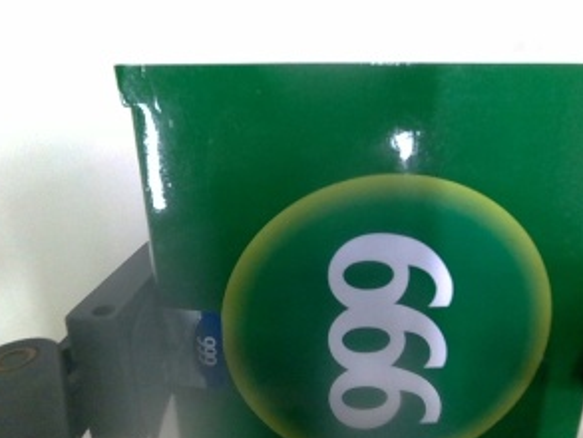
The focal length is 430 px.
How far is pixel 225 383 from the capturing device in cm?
7.9

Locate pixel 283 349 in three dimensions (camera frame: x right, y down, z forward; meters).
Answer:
(-0.001, 0.023, 0.076)

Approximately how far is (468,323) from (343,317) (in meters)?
0.021

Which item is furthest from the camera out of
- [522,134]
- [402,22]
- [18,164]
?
[18,164]

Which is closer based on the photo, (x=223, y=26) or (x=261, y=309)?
(x=261, y=309)

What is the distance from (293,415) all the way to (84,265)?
0.604 ft

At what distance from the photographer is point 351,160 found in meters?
0.066

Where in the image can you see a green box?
[387,285]

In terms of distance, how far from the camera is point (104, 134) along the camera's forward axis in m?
0.210

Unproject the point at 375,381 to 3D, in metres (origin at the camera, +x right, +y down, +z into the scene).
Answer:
(0.015, 0.029, 0.075)

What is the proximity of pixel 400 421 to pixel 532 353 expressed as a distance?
0.026 m

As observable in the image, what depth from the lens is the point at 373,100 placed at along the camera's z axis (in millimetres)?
64

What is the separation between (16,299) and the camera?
0.237 m

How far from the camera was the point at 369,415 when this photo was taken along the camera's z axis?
3.03 inches

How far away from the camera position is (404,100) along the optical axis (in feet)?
0.207

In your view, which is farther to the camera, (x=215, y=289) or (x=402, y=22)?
(x=402, y=22)

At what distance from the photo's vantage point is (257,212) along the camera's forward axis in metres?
0.070

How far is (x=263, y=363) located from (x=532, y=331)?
0.047 metres
